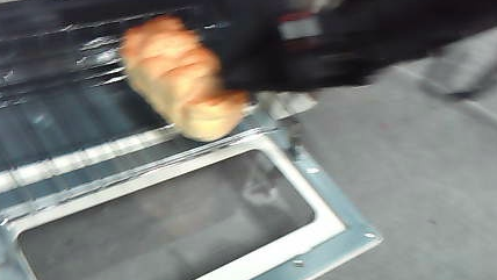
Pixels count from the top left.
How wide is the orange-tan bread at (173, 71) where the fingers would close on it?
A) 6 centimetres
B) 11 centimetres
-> A
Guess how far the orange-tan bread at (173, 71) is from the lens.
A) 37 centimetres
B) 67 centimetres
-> A
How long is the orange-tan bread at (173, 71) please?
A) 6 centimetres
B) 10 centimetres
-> B
